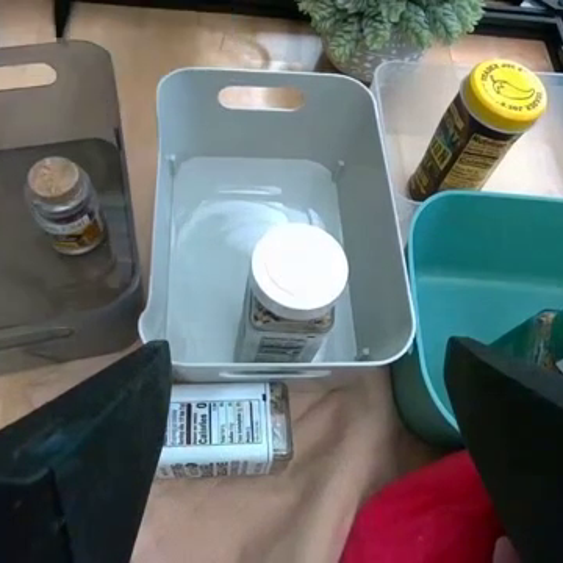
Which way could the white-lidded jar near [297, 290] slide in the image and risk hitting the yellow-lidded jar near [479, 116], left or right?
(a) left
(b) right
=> b
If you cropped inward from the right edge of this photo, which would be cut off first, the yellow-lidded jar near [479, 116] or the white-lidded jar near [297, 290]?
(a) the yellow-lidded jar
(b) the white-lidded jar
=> a
